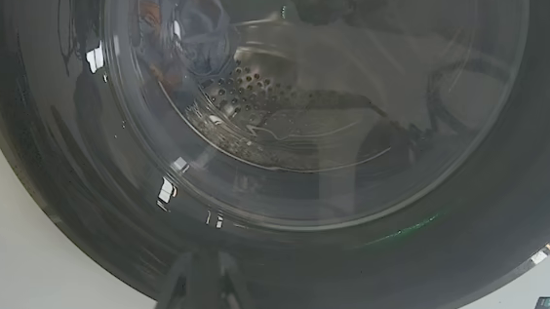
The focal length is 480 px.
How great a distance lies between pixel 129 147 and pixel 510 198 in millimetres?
280

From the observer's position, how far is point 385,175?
14.92 inches

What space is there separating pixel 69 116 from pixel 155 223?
107 mm

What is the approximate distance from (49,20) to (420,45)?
25.7cm

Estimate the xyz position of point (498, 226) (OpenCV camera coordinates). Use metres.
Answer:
(0.159, 0.053, 0.359)

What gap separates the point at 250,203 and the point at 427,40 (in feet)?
0.588

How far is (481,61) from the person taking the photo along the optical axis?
0.341 m

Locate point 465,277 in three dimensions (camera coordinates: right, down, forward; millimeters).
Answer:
(141, 93, 371)

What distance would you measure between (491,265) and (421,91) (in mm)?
137

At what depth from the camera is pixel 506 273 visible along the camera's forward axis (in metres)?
0.367

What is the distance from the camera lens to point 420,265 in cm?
37.6

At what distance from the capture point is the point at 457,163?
36.0 centimetres

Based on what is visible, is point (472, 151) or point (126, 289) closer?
point (472, 151)

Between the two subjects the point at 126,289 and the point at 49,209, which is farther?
the point at 126,289

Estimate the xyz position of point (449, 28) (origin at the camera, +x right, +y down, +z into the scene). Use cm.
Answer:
(11.7, -8.5, 34.5)

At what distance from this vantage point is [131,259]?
1.233 ft

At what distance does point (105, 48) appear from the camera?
1.118 ft

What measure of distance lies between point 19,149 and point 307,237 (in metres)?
0.234

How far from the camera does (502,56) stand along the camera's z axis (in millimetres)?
333

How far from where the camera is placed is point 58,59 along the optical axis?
32.1 cm
